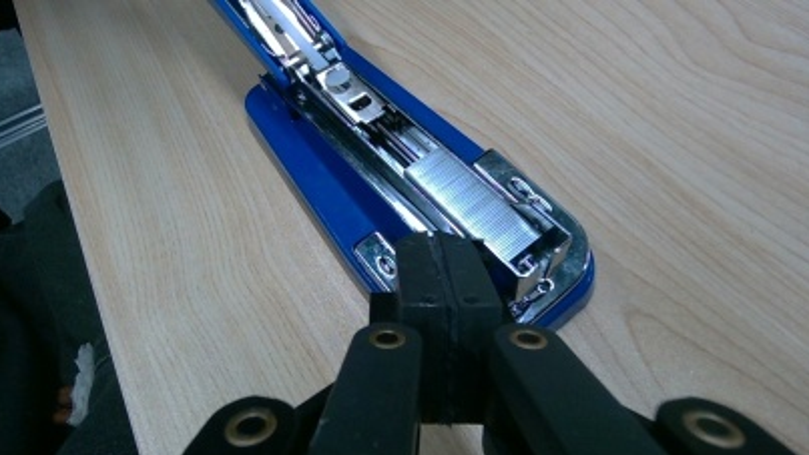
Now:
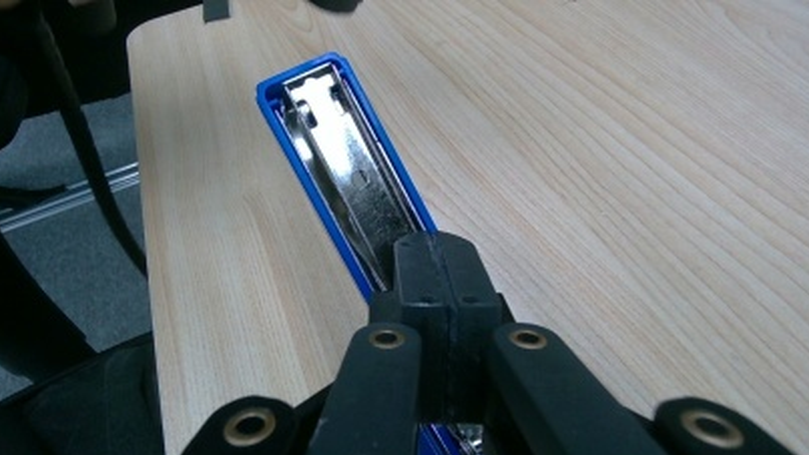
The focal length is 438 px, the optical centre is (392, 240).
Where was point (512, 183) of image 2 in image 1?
out of view
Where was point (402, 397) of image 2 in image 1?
on the gripper
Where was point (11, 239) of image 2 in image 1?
out of view
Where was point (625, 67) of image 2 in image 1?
out of view
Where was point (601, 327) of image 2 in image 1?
[426, 29]
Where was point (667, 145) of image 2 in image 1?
out of view
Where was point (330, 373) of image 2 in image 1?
[199, 94]
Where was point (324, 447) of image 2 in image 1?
on the gripper
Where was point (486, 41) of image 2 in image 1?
out of view
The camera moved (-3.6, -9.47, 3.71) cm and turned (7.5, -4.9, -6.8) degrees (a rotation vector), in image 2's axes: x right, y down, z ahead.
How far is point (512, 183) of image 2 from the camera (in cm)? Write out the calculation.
Same point in image 1: out of view, so can't triangulate
Depth: about 20.5 cm
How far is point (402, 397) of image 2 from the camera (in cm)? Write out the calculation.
Same point in image 1: it moves with the camera, so can't triangulate
Depth: about 5.6 cm
